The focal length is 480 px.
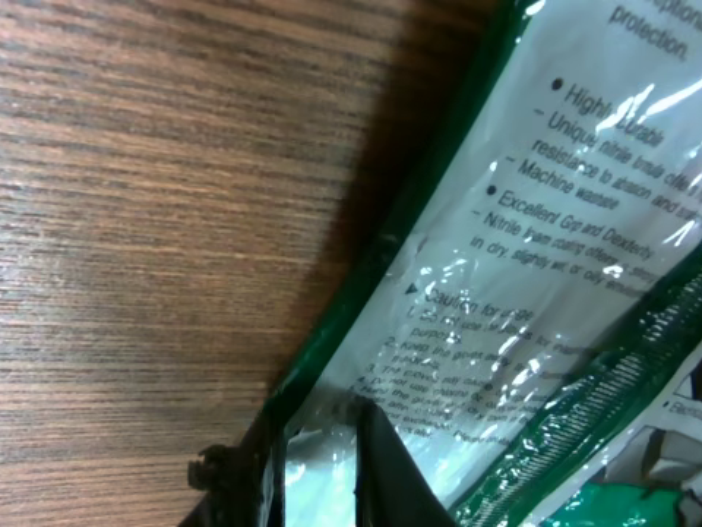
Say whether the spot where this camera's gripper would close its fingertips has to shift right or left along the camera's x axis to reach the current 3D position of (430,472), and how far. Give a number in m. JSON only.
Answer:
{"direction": "right", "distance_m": 0.024}

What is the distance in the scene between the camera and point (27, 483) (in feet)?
0.29

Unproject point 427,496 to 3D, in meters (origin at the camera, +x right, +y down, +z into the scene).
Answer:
(0.010, 0.031, 0.064)

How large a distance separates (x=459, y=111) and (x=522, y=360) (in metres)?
0.05

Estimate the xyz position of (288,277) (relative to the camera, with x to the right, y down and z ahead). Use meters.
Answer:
(-0.011, 0.002, 0.080)

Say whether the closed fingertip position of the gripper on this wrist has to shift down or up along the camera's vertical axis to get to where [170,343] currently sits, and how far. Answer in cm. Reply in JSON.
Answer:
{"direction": "up", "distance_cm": 2.0}

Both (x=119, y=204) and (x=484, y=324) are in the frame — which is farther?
(x=484, y=324)

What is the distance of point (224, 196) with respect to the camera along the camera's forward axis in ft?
0.23

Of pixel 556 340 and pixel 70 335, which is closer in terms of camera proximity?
pixel 70 335

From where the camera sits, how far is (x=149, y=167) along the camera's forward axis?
0.06 meters

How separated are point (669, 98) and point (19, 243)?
0.325 ft

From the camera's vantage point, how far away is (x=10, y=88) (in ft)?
0.18

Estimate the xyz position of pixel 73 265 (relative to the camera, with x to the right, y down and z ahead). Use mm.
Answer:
(-41, 0, 68)

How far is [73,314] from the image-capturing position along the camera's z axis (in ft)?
0.24

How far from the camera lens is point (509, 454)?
110mm

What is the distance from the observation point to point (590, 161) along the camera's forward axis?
78 mm

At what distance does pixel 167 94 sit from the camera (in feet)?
0.20

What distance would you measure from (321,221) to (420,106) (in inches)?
0.90

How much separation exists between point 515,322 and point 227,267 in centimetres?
5.4

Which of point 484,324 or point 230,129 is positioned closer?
point 230,129

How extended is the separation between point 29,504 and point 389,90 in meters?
0.10

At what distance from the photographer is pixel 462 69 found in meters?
0.07

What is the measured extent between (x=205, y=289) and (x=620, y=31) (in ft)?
0.24

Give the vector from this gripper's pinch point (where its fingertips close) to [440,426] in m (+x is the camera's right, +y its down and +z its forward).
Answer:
(0.025, 0.000, 0.005)

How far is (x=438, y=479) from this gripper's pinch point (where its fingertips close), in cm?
3.3
